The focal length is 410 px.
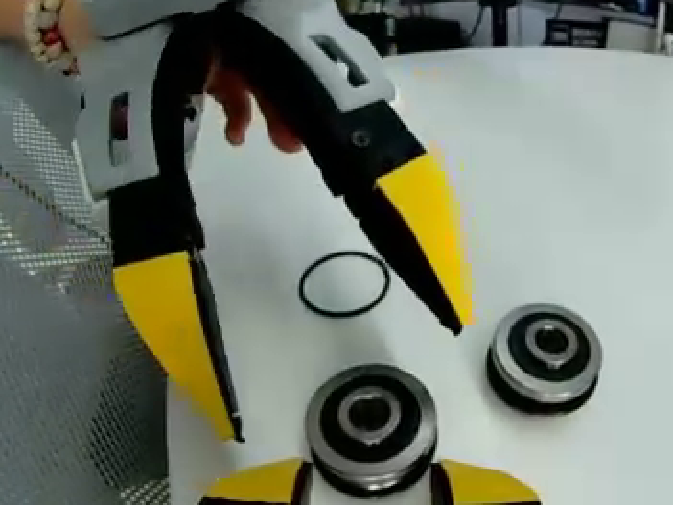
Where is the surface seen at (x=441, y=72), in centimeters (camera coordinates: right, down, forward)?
(12.9, -22.9, 46.4)

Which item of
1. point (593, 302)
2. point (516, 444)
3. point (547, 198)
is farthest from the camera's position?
point (547, 198)

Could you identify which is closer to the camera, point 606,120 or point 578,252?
point 578,252

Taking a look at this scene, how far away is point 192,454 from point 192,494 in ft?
0.054

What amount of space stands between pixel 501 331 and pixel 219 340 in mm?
97

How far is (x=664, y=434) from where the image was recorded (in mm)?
103

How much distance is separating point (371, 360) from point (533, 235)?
0.116 m

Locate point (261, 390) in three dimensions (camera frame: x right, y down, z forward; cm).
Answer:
(-3.0, 5.4, 15.1)

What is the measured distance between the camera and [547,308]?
13.9 centimetres

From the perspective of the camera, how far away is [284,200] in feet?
0.847

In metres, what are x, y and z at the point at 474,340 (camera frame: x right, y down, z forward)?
(0.056, 0.036, 0.155)

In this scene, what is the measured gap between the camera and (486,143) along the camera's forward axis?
29.3cm

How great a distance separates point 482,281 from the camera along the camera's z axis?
7.11 inches

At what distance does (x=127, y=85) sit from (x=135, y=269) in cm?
5.3

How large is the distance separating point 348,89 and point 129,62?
67 millimetres

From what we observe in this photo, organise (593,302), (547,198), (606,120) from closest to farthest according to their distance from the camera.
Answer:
(593,302), (547,198), (606,120)

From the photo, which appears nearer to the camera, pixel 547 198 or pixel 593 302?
pixel 593 302

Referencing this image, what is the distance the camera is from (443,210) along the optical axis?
0.360ft

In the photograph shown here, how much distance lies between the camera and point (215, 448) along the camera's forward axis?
13.4 cm

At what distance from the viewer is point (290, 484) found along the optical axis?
0.092 meters

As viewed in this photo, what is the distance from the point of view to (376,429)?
11.4 centimetres

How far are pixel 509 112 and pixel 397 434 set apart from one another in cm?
32.7

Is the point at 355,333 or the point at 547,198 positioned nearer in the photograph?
the point at 355,333
